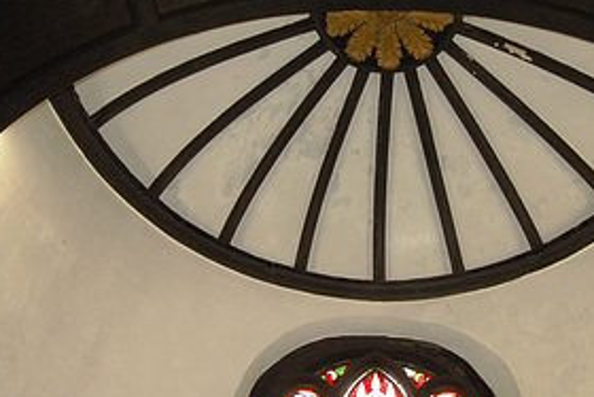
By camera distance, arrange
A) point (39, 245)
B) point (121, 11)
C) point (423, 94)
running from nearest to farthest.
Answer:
point (121, 11) < point (39, 245) < point (423, 94)

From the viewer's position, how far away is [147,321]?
6.96 metres

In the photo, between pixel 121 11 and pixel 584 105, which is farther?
pixel 584 105

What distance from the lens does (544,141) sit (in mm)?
7346

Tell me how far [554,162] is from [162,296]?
3183 mm

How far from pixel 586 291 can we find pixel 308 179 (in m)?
2.39

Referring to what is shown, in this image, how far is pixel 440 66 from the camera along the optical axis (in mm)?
7392

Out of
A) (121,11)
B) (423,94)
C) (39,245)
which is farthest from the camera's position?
(423,94)

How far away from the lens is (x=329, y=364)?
7321 mm

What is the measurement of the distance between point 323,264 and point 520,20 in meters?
3.42

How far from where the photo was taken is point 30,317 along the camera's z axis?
6.12 meters

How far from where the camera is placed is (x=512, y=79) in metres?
7.31

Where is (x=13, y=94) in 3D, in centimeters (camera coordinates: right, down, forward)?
(-126, -47, 435)

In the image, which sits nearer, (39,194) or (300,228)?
(39,194)

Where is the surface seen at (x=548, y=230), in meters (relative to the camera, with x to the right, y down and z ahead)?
(2.01, 0.25, 7.44)

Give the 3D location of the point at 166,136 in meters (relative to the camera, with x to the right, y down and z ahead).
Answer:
(-0.98, -0.47, 7.31)

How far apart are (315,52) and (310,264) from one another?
175 cm

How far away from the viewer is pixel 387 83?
7474 millimetres

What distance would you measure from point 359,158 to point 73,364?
2.79m

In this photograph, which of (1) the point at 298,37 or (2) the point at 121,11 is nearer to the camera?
(2) the point at 121,11

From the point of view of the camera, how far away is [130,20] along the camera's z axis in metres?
4.79

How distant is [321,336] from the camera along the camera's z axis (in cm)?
752

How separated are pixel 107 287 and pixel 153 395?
819 mm
